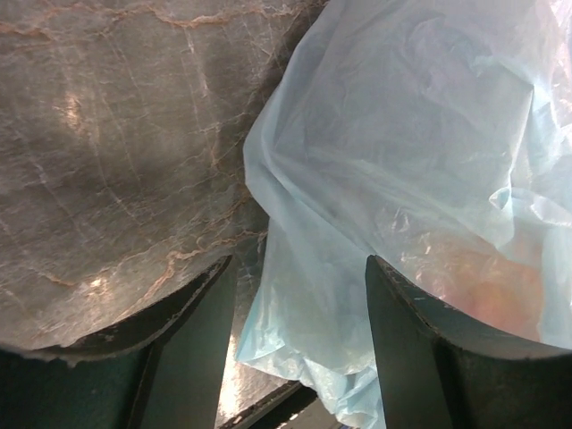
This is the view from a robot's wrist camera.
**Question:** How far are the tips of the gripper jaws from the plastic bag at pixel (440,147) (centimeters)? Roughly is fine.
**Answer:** 7 centimetres

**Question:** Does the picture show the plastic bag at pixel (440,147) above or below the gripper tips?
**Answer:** above

